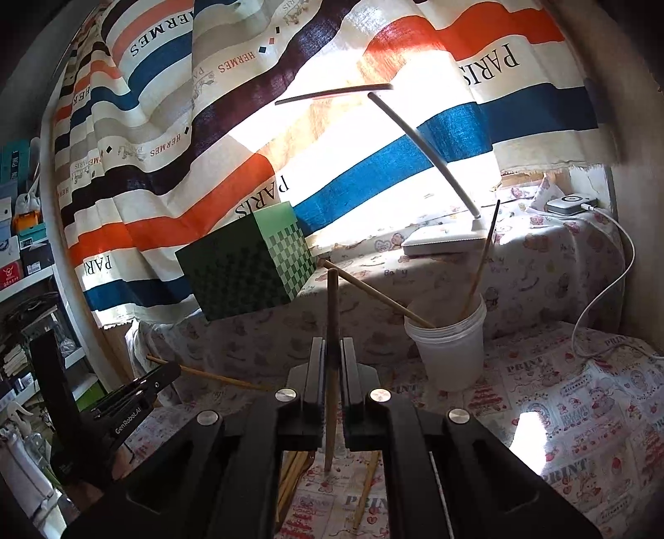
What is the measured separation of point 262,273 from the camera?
1.102 feet

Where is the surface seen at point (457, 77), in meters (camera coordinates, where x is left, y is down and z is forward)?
(-0.151, -0.243, 0.205)

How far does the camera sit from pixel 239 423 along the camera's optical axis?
0.225ft

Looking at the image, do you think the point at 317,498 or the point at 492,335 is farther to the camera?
the point at 492,335

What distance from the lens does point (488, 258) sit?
27.9cm

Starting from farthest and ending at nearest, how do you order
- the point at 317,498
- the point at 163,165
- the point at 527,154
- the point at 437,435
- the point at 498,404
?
the point at 163,165 → the point at 527,154 → the point at 498,404 → the point at 317,498 → the point at 437,435

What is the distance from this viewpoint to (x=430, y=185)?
35.9 cm

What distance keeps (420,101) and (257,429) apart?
0.353 m

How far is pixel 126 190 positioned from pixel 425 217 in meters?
0.567

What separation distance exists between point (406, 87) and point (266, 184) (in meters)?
0.313

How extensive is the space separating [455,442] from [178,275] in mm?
516

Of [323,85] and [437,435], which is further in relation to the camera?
[323,85]

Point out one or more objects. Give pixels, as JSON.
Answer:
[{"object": "darker chopstick", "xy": [331, 303]}]

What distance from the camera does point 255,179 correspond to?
0.443 m

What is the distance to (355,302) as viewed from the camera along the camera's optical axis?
1.137 feet

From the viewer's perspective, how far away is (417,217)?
39.8 cm

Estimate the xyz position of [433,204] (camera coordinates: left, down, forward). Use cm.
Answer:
(-16.5, -12.3, 37.9)

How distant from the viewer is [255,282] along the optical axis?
34.4 cm
